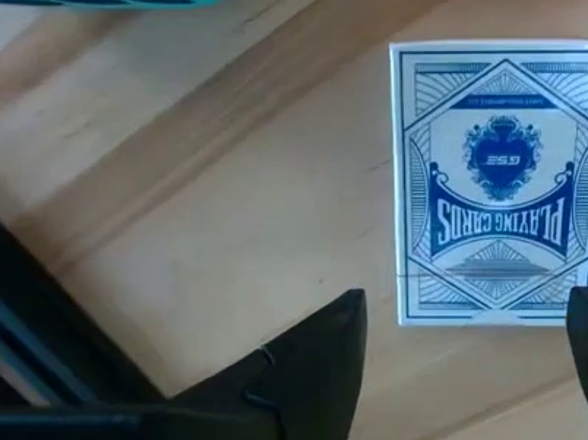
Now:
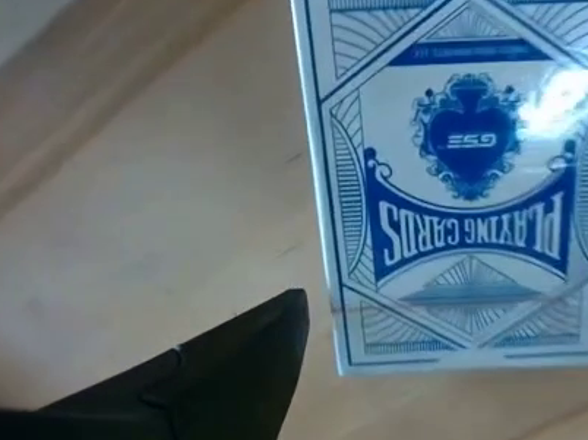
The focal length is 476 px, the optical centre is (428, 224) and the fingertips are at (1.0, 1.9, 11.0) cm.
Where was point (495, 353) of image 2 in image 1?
[512, 314]
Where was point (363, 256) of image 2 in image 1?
[423, 237]
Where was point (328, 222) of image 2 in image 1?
[401, 212]
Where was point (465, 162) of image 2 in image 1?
[498, 175]
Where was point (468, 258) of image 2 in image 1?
[497, 242]
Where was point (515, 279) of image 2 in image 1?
[529, 259]
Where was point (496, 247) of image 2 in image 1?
[517, 235]
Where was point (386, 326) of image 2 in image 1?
[436, 289]
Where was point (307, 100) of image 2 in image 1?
[396, 129]
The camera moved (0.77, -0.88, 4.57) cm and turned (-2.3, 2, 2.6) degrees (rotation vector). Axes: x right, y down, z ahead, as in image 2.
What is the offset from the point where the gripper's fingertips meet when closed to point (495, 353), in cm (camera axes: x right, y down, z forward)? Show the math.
In image 1: (512, 314)
Lens distortion: small
Corrected for the turn = (512, 314) rotated by (2.3, -2, -2.6) degrees = (498, 290)
Parallax in y = 290 − 353 = -63 px
Pixels from centre = 290 − 224 = 66 px
Depth = (focal length × move down − pixels from centre × move ahead) / parallax = (476 × (-0.88) − 66 × 4.57) / (-63) = (-418.88 − 301.62) / (-63) = -720.5 / (-63) = 11.4 cm
Right of the camera = (x − centre x) × depth / focal length = (495 − 428) × 11.4 / 476 = 1.6 cm
Down from the camera = (y − centre y) × depth / focal length = (353 − 224) × 11.4 / 476 = 3.1 cm
Offset = (right, down, depth) − fingertips = (1.6, 3.1, 11.4) − (1.0, 1.9, 11.0) = (0.6, 1.2, 0.4) cm
Would the fingertips close on that exact spot? maybe
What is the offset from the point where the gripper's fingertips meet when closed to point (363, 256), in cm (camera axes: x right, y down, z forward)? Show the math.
In image 1: (423, 237)
Lens distortion: small
Corrected for the turn = (423, 237) rotated by (2.3, -2, -2.6) degrees = (407, 218)
Parallax in x = 407 − 363 = 44 px
Pixels from centre = 407 − 428 = -21 px
Depth = (focal length × move right − pixels from centre × move ahead) / parallax = (476 × 0.77 − (-21) × 4.57) / 44 = (366.52 − (-95.97)) / 44 = 462.49 / 44 = 10.5 cm
Right of the camera = (x − centre x) × depth / focal length = (363 − 428) × 10.5 / 476 = -1.4 cm
Down from the camera = (y − centre y) × depth / focal length = (256 − 224) × 10.5 / 476 = 0.7 cm
Offset = (right, down, depth) − fingertips = (-1.4, 0.7, 10.5) − (1.0, 1.9, 11.0) = (-2.4, -1.2, -0.5) cm
Would the fingertips close on that exact spot? maybe
